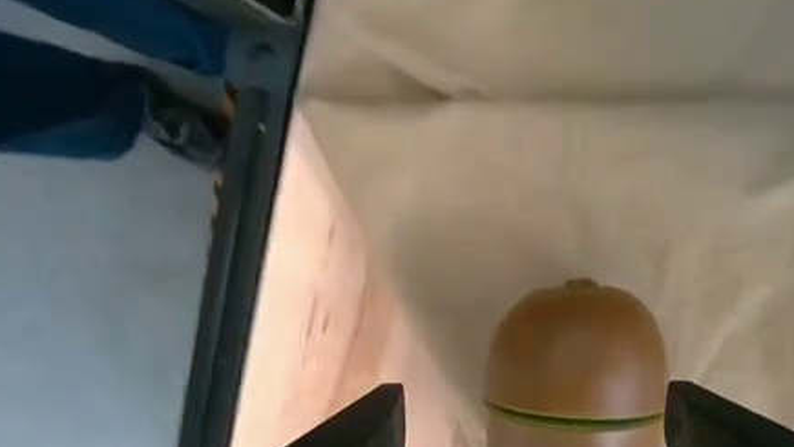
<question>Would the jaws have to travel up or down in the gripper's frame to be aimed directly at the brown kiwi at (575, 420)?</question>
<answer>down</answer>
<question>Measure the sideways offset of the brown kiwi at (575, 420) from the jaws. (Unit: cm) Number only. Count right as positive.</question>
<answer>+1.1</answer>
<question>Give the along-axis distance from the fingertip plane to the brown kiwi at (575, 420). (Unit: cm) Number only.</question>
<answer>3.1</answer>
